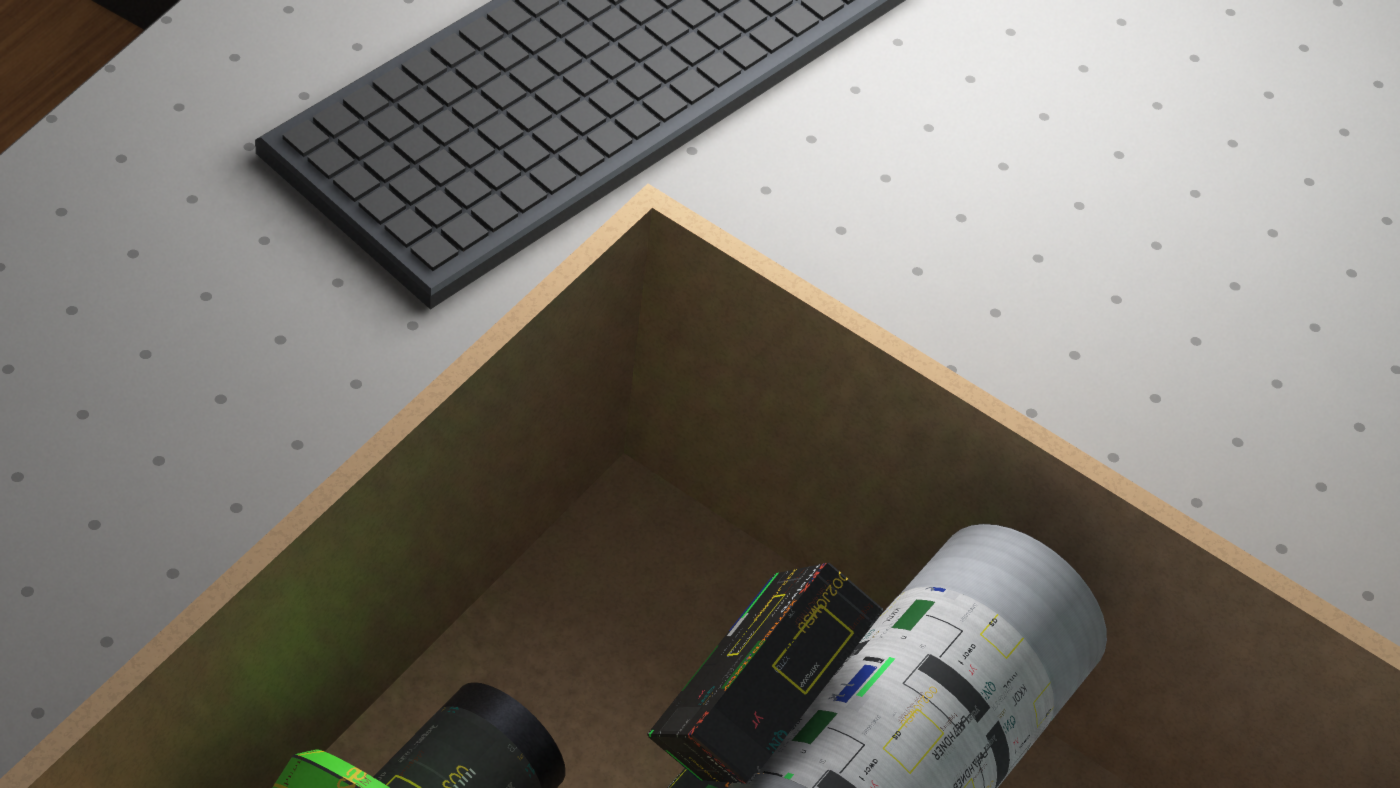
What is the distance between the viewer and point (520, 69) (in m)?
1.41

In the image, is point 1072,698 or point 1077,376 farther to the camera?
point 1077,376

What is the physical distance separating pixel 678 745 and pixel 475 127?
1.468 feet

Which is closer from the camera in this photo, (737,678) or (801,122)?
(737,678)

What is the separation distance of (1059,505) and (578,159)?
0.37m

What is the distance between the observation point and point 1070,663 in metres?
1.08

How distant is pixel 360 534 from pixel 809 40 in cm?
47.1

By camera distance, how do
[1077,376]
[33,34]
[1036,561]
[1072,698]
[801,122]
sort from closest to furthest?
[1036,561]
[1072,698]
[1077,376]
[801,122]
[33,34]

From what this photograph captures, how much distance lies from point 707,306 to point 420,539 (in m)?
0.15

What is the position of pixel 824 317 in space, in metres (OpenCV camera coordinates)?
(0.050, -0.031, 1.129)

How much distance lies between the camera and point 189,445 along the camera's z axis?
1.27 metres

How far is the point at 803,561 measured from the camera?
1249 millimetres

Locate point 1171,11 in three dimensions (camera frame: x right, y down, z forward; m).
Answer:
(0.252, -0.205, 1.506)

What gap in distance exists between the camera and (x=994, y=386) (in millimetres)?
1333

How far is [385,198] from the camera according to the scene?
1.35 meters

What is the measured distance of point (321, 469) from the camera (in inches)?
49.89

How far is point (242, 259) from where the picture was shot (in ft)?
4.39
